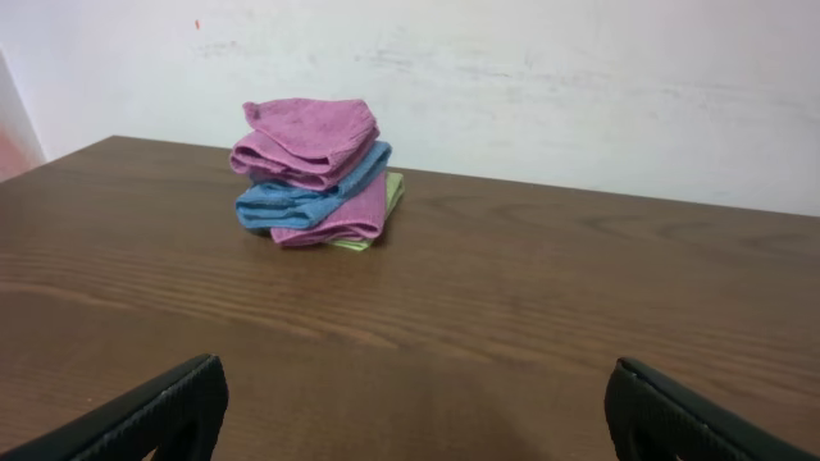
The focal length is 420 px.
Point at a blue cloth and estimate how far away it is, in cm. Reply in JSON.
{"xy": [274, 205], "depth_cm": 40.4}
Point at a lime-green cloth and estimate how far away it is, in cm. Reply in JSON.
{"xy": [397, 192], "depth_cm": 53.0}
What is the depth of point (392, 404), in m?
0.280
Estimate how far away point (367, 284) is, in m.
0.387
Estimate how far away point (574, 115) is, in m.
0.589
